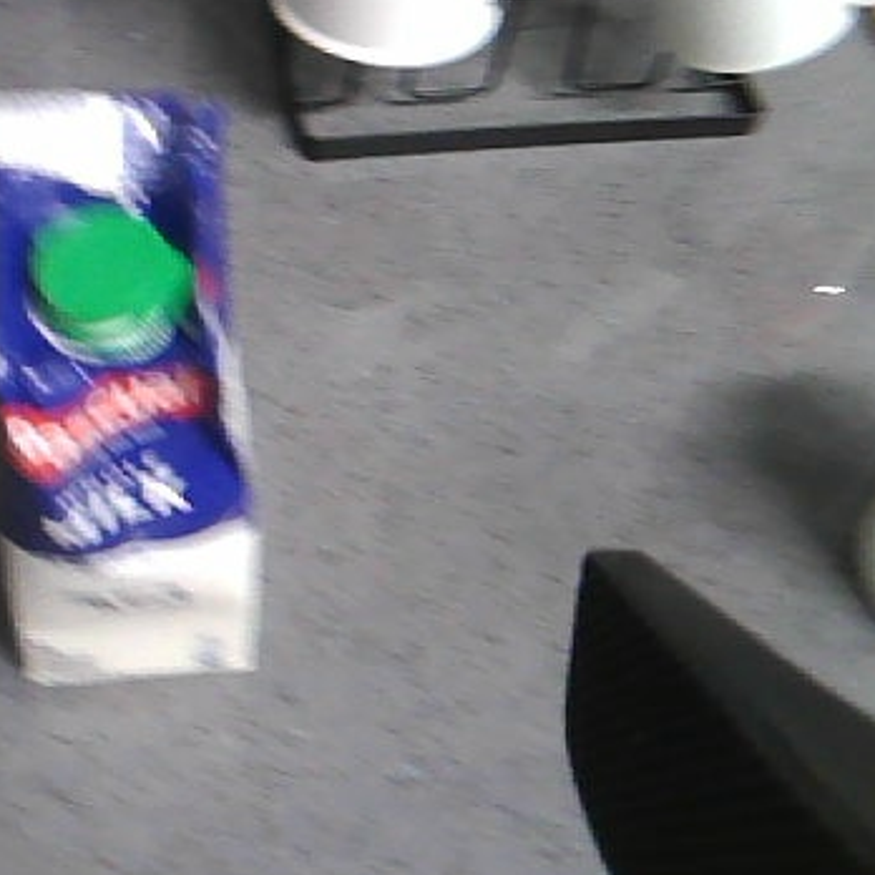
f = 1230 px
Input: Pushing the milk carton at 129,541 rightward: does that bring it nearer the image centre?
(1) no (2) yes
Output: (2)
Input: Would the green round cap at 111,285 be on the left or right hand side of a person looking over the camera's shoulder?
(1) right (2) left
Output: (2)
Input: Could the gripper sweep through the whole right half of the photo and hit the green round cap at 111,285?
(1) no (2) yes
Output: (1)
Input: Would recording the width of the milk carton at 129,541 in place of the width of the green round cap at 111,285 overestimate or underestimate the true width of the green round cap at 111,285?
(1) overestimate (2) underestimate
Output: (1)
